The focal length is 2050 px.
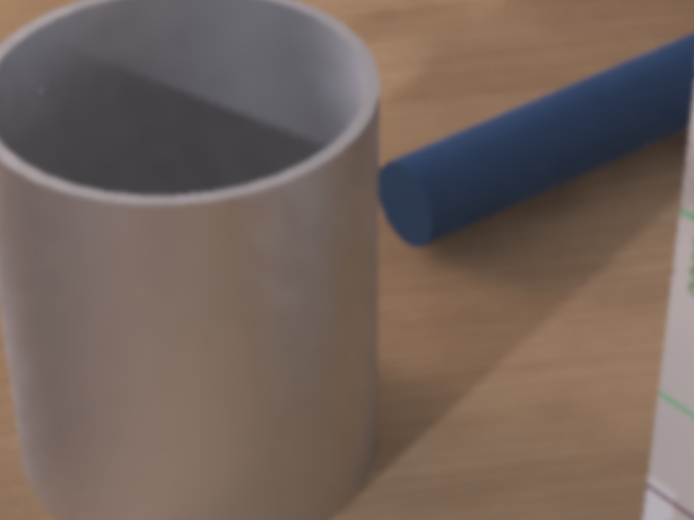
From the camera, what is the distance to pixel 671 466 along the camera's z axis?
1.406ft

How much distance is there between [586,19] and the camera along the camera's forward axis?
25.98 inches

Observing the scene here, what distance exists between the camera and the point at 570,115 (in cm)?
57.1

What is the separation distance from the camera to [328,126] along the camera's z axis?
0.48 meters

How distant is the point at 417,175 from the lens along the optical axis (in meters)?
0.55

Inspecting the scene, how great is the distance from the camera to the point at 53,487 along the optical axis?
47.2cm

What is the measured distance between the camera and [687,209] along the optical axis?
1.289ft

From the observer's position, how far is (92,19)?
472 millimetres
